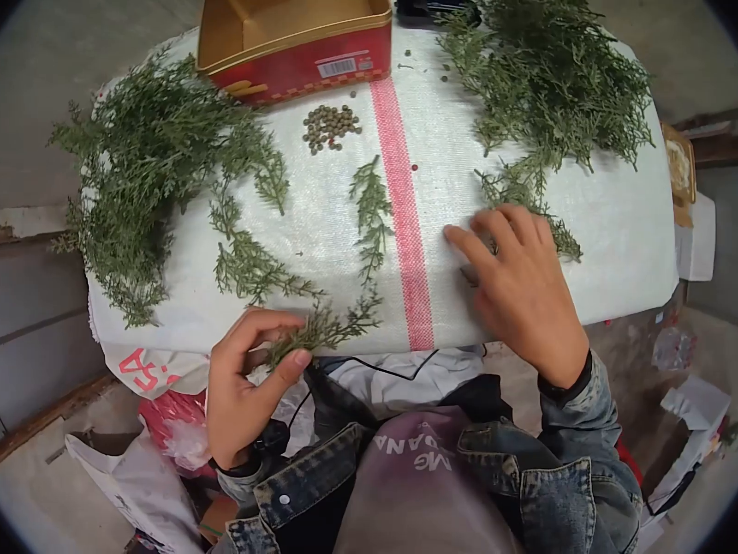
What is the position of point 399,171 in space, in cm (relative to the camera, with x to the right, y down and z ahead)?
(3.4, -11.5, 29.7)

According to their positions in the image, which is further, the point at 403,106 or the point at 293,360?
the point at 403,106

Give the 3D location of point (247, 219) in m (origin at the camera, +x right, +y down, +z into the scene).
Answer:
(-0.141, -0.066, 0.305)

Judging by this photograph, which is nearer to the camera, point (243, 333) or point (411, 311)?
point (243, 333)

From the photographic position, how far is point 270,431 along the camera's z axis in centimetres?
25.3

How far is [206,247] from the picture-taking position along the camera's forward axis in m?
0.316

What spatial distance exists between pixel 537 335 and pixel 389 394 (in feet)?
0.867

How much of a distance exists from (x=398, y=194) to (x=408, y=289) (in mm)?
106

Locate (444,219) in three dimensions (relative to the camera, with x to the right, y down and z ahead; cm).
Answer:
(8.4, -6.3, 30.2)

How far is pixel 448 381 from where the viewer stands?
1.378ft

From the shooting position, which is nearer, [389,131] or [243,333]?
[243,333]

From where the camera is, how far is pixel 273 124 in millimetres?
290

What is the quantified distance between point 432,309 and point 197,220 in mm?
313

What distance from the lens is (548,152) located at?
0.794 feet

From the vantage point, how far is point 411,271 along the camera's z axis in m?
0.313

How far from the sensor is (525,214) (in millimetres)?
223

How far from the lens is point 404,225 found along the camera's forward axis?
1.005 ft

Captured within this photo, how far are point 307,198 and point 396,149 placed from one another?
11.4 cm

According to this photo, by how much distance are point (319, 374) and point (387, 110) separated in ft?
1.304

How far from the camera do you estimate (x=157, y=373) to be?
66.0 centimetres

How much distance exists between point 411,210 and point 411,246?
40 mm
